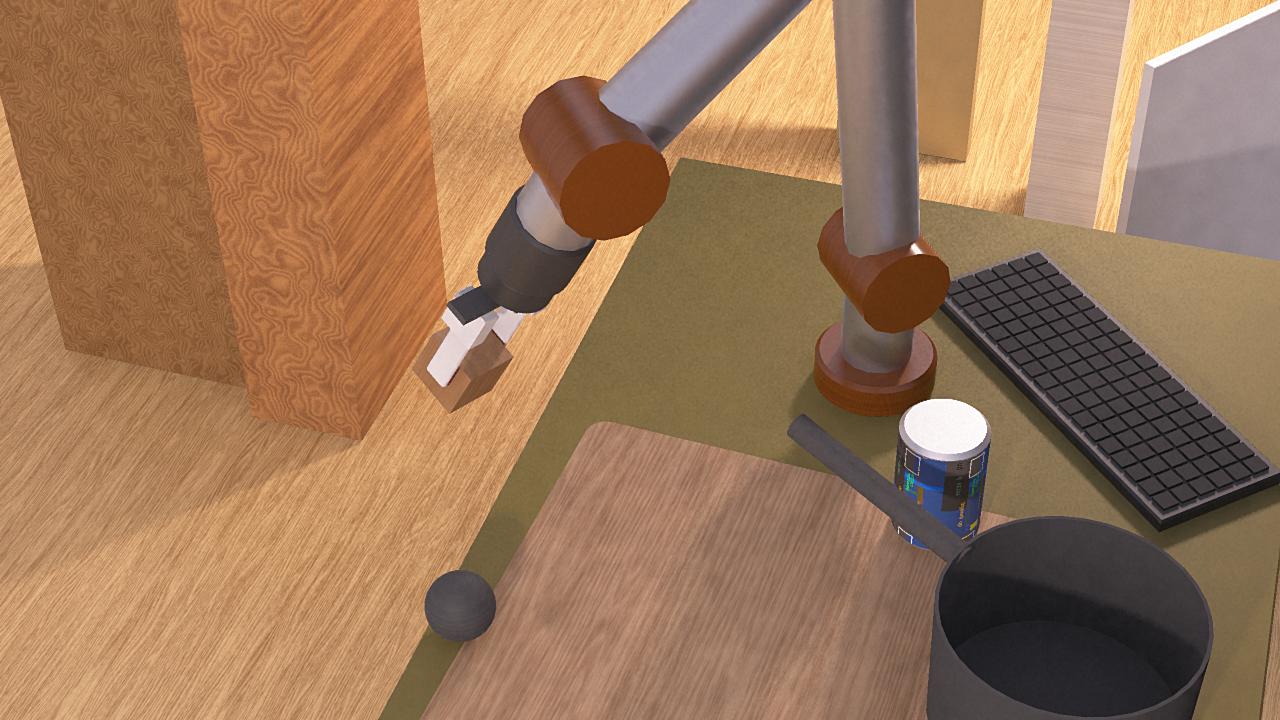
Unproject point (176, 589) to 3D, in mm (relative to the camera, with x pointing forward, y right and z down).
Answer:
(2647, -600, 297)

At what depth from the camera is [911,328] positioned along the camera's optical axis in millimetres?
1770

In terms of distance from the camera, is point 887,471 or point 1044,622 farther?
point 887,471

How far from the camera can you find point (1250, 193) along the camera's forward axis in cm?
241.0

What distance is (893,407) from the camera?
181.1cm

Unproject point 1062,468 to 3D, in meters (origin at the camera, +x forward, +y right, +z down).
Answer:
(1.768, 0.365, 0.094)

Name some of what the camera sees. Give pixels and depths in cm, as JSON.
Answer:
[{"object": "ball", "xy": [460, 606], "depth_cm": 158.8}, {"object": "can", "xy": [943, 464], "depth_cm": 162.5}]

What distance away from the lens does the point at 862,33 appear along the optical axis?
1580 mm

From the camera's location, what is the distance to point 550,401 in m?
1.843

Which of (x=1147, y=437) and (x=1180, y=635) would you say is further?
(x=1147, y=437)

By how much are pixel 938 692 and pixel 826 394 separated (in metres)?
0.393

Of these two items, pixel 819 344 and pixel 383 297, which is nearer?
pixel 819 344

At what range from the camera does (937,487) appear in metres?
1.642

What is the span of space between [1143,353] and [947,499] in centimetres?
31.9

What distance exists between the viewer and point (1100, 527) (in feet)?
5.102

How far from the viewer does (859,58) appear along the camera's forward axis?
159.7cm

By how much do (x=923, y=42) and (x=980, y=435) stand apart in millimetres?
1700

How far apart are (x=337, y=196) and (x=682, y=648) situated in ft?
3.813
